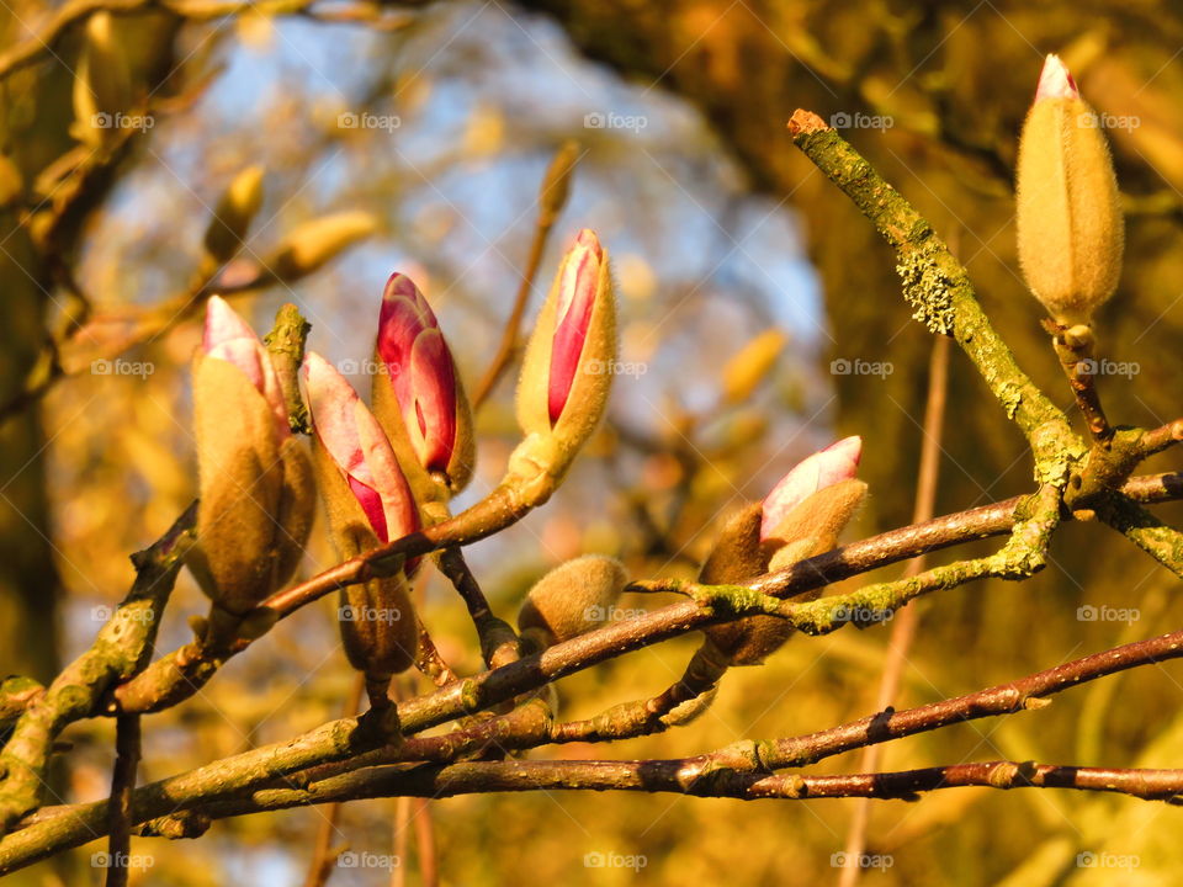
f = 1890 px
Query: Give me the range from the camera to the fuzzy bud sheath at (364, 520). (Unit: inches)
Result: 10.0 in
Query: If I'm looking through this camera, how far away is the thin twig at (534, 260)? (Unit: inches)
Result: 16.5 in
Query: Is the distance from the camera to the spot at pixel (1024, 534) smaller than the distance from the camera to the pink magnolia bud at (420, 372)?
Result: Yes
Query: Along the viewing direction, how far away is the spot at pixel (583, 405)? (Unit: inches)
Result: 9.8 in
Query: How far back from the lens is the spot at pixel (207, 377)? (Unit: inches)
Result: 9.1 in
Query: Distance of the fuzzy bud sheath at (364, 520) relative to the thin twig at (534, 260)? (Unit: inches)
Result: 6.8 in
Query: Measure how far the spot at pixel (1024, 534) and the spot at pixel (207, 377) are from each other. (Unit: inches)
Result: 4.0 in
